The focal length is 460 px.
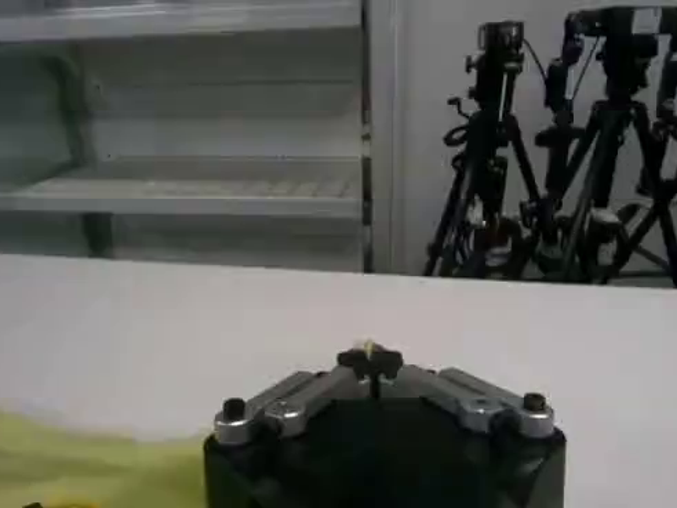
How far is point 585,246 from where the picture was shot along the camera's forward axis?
3.443ft

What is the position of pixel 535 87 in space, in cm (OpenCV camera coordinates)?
(55.2, -46.4, 125.7)

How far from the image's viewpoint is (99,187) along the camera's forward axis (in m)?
1.15

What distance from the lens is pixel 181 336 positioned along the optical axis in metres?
0.40

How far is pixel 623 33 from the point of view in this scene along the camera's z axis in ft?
2.89

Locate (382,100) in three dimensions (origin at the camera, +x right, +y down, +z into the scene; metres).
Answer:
(0.123, -0.424, 1.266)

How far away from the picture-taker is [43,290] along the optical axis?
0.49 metres

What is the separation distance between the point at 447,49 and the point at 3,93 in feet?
3.78

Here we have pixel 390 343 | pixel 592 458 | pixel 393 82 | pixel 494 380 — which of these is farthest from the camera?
pixel 393 82

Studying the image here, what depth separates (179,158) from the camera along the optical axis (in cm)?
137.6

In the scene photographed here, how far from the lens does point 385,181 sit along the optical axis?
1298mm

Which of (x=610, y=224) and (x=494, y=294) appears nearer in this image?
(x=494, y=294)

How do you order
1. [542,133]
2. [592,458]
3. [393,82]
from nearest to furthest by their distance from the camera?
[592,458], [542,133], [393,82]

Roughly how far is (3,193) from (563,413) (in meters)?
1.30

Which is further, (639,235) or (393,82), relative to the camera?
(393,82)

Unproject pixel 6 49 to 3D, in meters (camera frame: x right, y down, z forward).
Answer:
(-0.815, -0.502, 1.158)

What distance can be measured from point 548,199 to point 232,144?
34.08 inches

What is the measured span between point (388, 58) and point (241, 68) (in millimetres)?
395

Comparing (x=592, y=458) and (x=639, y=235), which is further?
(x=639, y=235)

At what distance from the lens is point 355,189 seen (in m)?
1.03

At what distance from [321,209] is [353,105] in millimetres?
422

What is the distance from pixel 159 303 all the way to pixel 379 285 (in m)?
0.22

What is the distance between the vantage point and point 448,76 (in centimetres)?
129.9
